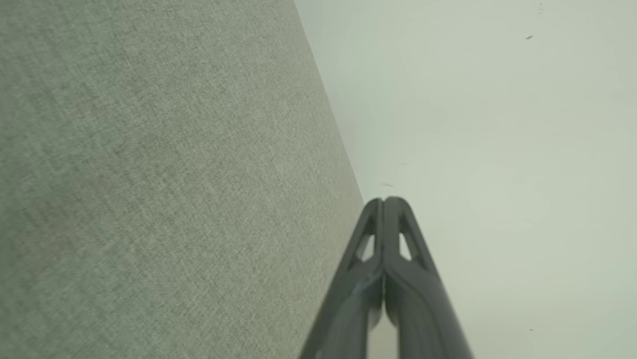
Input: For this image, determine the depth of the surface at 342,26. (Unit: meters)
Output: About 0.52 meters from the camera.
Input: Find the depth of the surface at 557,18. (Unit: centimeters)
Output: The depth is 43 centimeters.
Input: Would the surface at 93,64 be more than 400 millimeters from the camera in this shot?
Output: no
